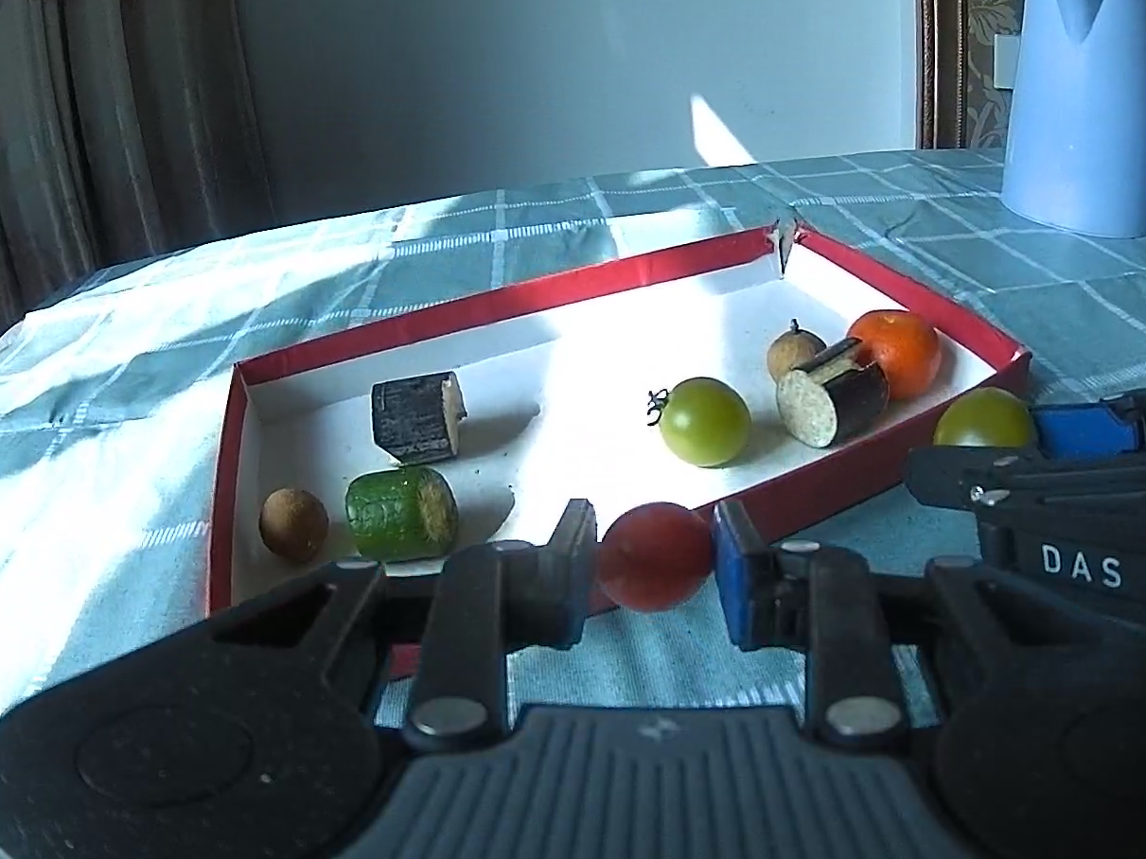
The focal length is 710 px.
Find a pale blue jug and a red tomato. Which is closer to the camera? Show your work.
Pale blue jug: pixel (1084, 116), depth ~ 47.6 cm
Red tomato: pixel (659, 548), depth ~ 14.0 cm
Comparison: 14.0 < 47.6
Closer to the camera: red tomato
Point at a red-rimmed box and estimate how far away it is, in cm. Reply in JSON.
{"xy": [559, 360], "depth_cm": 35.3}
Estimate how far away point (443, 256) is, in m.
0.52
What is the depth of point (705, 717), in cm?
6.1
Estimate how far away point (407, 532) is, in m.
0.22
